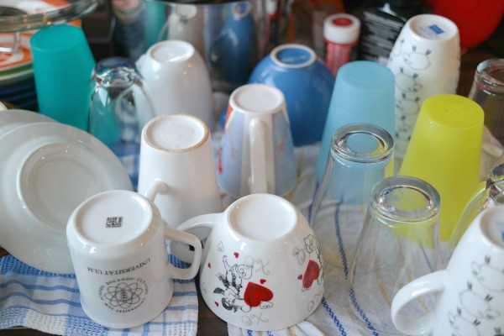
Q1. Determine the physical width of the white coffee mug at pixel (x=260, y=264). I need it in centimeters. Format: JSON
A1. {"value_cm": 9.9}

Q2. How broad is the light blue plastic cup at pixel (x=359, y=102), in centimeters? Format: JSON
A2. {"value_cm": 6.4}

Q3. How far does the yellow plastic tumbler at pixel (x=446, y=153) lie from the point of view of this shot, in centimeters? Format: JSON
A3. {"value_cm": 74.7}

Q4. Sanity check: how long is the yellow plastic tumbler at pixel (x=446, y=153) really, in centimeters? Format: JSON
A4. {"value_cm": 11.6}

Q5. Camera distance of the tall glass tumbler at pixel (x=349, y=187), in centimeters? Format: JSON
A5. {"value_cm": 76.8}

